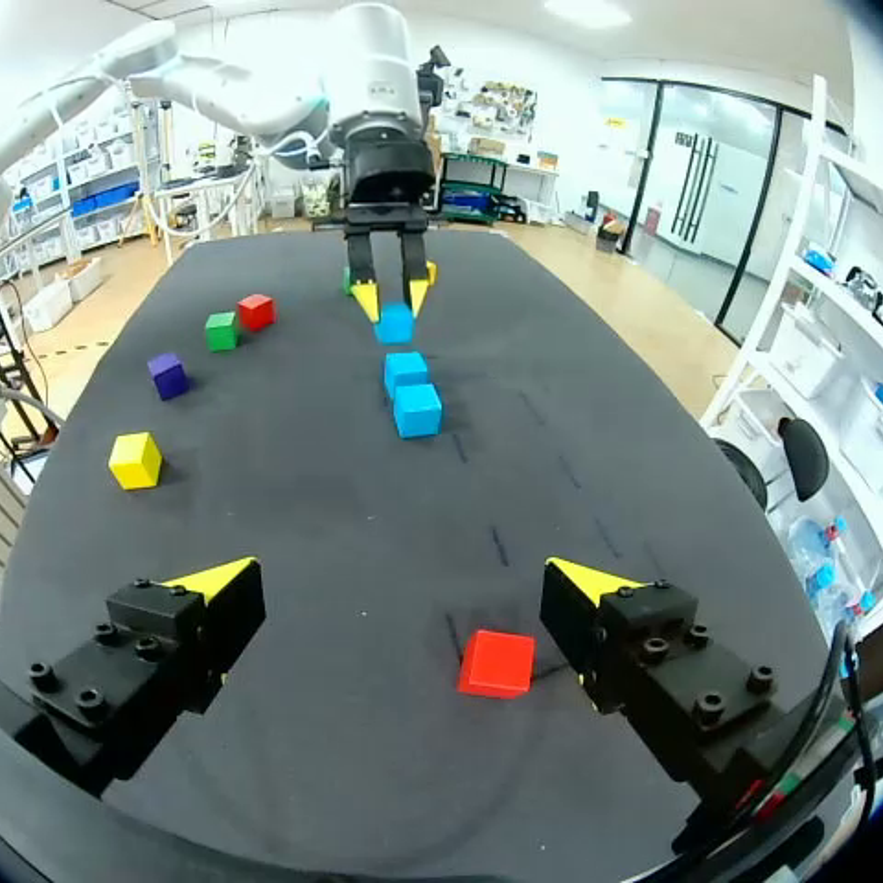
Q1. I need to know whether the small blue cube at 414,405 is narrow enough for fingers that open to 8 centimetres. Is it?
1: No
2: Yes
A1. 2

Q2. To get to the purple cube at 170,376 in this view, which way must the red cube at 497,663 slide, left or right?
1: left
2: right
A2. 1

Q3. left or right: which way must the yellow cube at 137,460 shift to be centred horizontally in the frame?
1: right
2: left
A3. 1

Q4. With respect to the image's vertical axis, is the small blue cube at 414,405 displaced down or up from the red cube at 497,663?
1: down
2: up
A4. 2

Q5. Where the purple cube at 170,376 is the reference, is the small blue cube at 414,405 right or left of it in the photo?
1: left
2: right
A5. 2

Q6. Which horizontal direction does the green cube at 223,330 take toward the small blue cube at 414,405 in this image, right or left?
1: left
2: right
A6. 2

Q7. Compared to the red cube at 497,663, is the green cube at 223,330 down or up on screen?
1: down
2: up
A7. 2

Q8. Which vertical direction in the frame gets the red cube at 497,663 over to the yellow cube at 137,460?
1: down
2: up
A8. 2

